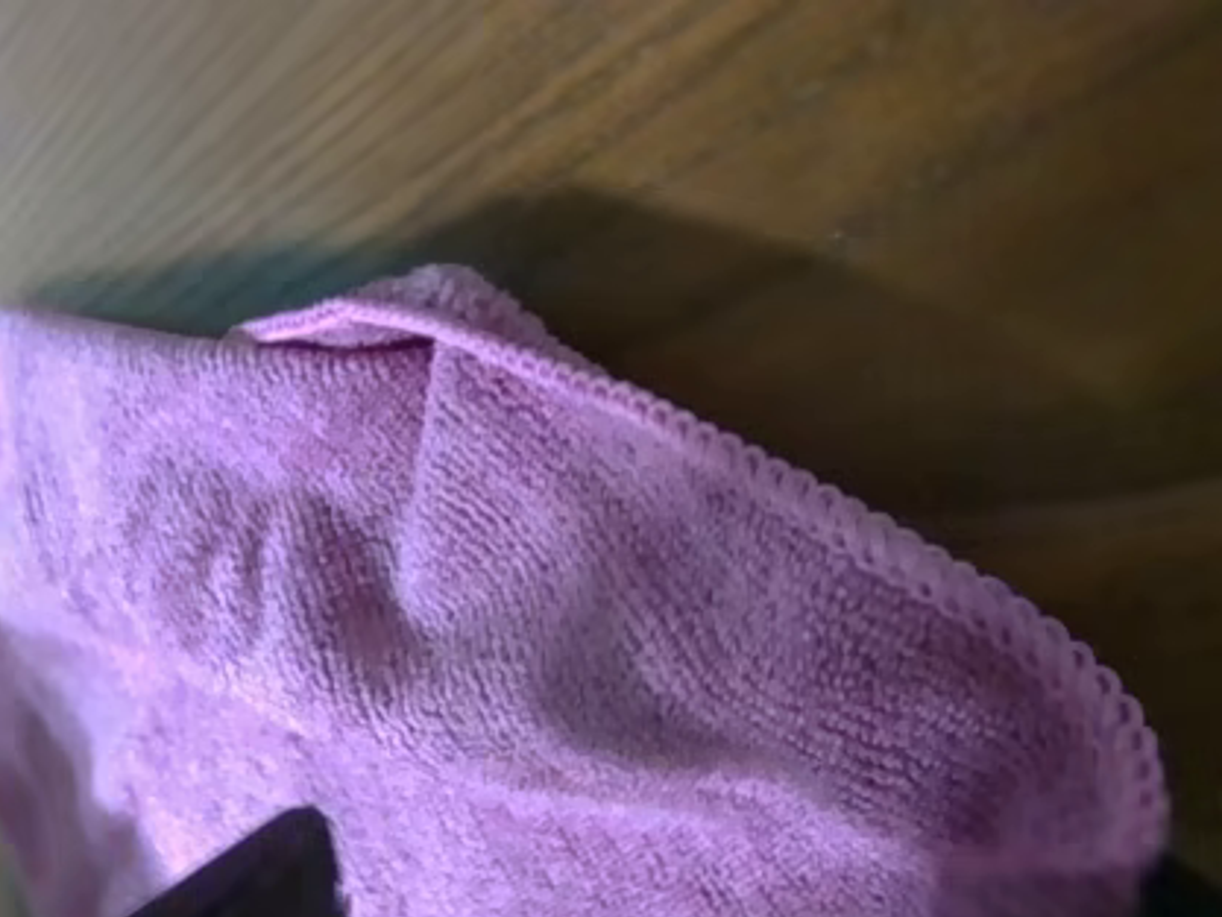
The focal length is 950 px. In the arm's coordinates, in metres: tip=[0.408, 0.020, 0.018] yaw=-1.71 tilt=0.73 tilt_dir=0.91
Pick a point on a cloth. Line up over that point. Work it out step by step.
Cloth: pixel (356, 569)
Going straight down, the gripper lands at: (747, 822)
Offset right in the picture: about -0.065 m
Offset up in the picture: about 0.024 m
Picture right, in the arm's axes = (cos(yaw), sin(yaw)) = (cos(-1.71), sin(-1.71)) = (-0.139, -0.990)
Picture up, in the arm's axes = (-sin(yaw), cos(yaw)) = (0.990, -0.139)
Move = offset right * picture right + offset up * picture up = -0.065 * (-0.139, -0.990) + 0.024 * (0.990, -0.139) = (0.033, 0.061) m
Goal = tip + move = (0.408, 0.020) + (0.033, 0.061) = (0.441, 0.081) m
Length of the move = sqrt(0.033^2 + 0.061^2) = 0.069 m
Lined up already (within 0.02 m)? 0.069 >= 0.02, so no
